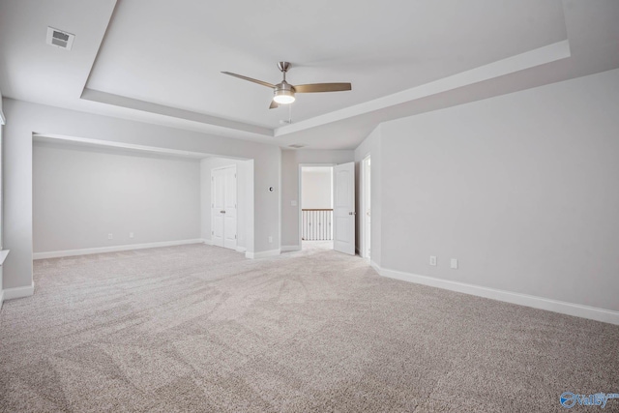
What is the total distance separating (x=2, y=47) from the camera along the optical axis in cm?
253

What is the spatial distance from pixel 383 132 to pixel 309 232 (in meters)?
5.55

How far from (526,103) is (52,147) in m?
8.62

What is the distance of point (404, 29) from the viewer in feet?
8.11

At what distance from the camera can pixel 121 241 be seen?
7301 millimetres

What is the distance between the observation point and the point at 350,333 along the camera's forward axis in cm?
271

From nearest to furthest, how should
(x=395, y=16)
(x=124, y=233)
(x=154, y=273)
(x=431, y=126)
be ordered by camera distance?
(x=395, y=16)
(x=431, y=126)
(x=154, y=273)
(x=124, y=233)

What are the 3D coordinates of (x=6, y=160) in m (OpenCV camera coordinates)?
(-3.79, -0.58, 3.63)

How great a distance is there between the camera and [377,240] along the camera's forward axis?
16.9ft

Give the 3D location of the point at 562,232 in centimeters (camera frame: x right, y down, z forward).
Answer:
(280, 29, 322)

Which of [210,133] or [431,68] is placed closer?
[431,68]

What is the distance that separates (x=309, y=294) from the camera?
3850 millimetres

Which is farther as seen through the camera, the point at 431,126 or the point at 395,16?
the point at 431,126

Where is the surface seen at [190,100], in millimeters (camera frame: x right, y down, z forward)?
(-1701, -1515, 4133)

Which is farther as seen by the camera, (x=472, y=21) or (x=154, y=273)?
(x=154, y=273)

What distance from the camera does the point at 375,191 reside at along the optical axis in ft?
17.3

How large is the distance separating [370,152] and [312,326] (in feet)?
12.0

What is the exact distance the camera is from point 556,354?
2.33m

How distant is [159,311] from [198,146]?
3.15m

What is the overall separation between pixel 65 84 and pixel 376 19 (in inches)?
136

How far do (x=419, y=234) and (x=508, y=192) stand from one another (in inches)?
50.6

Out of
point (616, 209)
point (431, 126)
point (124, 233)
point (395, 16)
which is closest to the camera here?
point (395, 16)

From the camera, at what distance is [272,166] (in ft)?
22.0
